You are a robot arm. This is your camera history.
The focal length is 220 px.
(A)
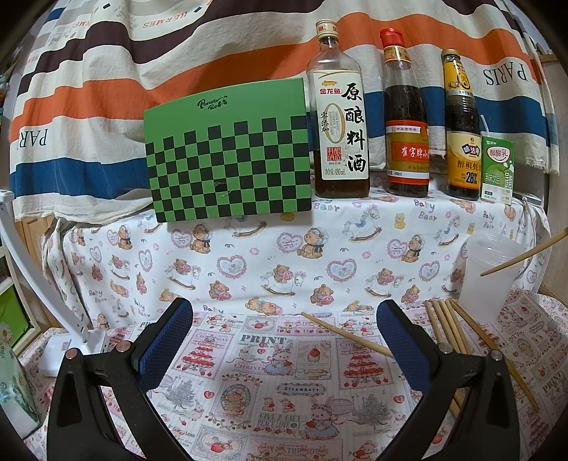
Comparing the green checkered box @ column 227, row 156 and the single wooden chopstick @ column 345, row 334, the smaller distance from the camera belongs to the green checkered box.
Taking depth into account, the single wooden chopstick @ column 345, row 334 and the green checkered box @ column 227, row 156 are 23.5 centimetres apart.
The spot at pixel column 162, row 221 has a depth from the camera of 22.2 centimetres.
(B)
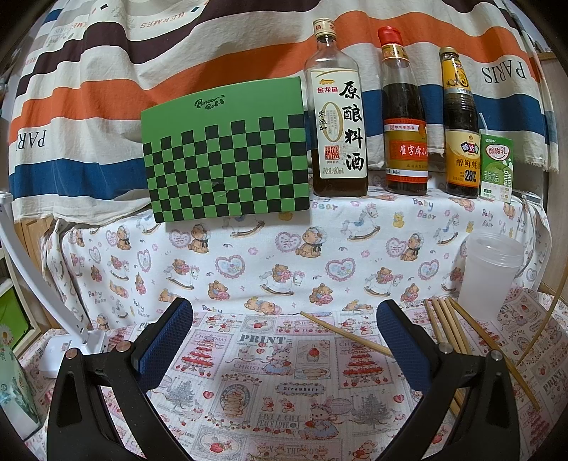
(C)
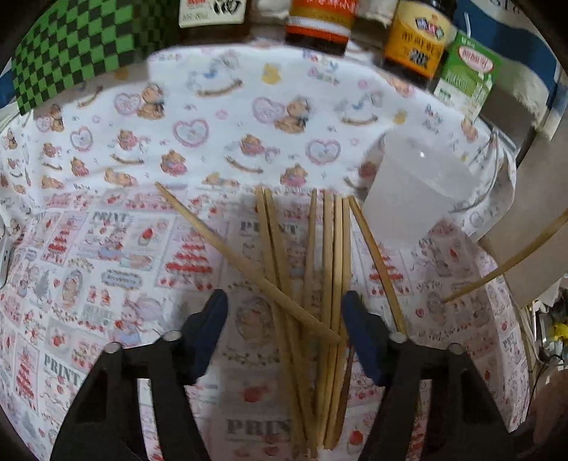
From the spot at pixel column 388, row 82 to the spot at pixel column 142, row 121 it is 23.1 centimetres.
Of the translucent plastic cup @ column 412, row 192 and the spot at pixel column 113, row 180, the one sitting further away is the spot at pixel column 113, row 180.
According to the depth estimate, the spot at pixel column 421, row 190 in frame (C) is 14.6 centimetres from the camera.
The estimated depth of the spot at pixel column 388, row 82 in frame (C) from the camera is 14.3 centimetres.
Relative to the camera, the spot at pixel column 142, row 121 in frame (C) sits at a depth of 15.3 centimetres.
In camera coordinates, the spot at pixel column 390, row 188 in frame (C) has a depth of 17.7 centimetres.
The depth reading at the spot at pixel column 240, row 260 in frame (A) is 25.4 centimetres.
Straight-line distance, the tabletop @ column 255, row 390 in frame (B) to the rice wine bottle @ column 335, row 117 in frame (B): 30.1 centimetres.
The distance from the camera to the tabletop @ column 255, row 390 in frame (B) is 16.7 centimetres.
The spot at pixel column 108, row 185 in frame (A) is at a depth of 25.5 centimetres.
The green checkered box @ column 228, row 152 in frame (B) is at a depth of 19.1 centimetres.
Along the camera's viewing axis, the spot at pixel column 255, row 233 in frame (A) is 24.3 centimetres out.
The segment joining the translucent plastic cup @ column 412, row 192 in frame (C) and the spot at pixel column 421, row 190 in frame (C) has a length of 0.9 centimetres.
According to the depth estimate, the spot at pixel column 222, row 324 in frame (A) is 26.4 centimetres from the camera.
